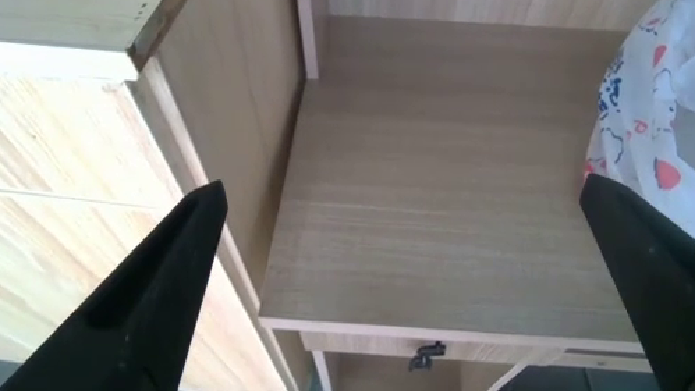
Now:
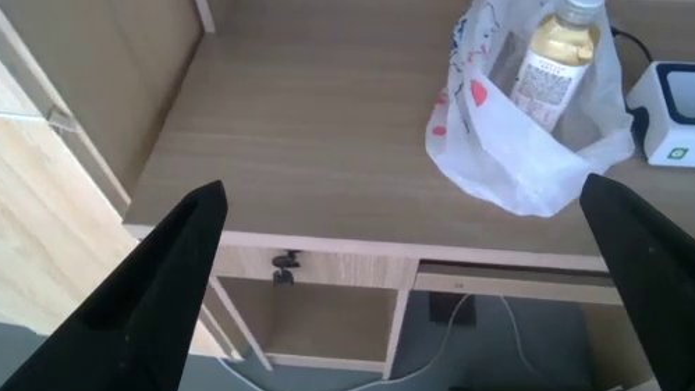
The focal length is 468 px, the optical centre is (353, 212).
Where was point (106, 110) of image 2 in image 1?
[238, 188]
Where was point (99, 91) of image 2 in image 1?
[235, 169]
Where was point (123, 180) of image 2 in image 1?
[245, 258]
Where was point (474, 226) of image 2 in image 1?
hidden
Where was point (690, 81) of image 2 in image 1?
out of view
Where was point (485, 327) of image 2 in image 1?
hidden
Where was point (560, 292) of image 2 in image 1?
out of view
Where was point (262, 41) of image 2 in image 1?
[370, 89]
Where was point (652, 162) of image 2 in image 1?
out of view
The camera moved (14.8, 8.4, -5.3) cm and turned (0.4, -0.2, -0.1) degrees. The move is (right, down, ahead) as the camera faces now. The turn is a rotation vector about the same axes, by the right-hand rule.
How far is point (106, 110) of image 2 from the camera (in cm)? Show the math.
Match in image 1: (238, 188)
Lens distortion: small
With the camera's turn undone = (238, 188) rotated by (-0.4, 0.2, 0.1) degrees = (240, 191)
Shift in x = 240 - 106 = 134 px
Pixels from centre = 240 - 353 = -113 px
Depth = (focal length × move right - pixels from centre × move ahead) / shift = (468 × 14.8 - (-113) × (-5.3)) / 134 = (6926.4 - 598.9) / 134 = 6327.5 / 134 = 47.2 cm
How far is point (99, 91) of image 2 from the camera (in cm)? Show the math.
Match in image 1: (235, 169)
Lens distortion: small
With the camera's turn undone = (235, 169) rotated by (-0.4, 0.2, 0.1) degrees = (237, 172)
Shift in x = 237 - 99 = 138 px
Pixels from centre = 237 - 353 = -116 px
Depth = (focal length × move right - pixels from centre × move ahead) / shift = (468 × 14.8 - (-116) × (-5.3)) / 138 = (6926.4 - 614.8) / 138 = 6311.6 / 138 = 45.7 cm
